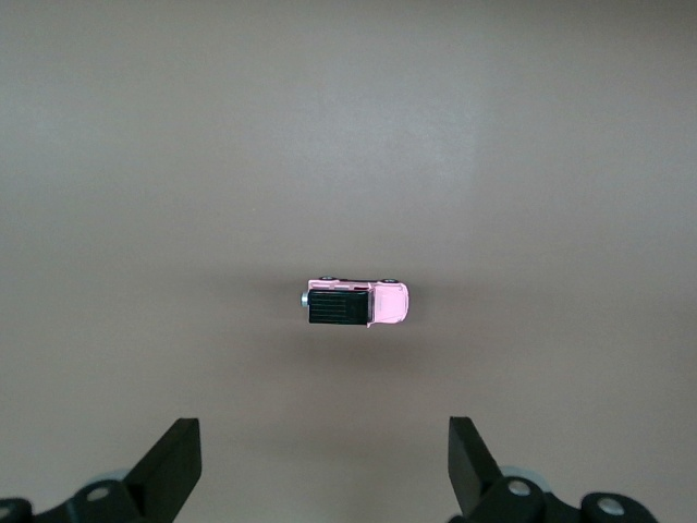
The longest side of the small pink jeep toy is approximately 129 mm.
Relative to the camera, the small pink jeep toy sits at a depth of 500 mm.
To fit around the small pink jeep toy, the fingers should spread 52 mm.
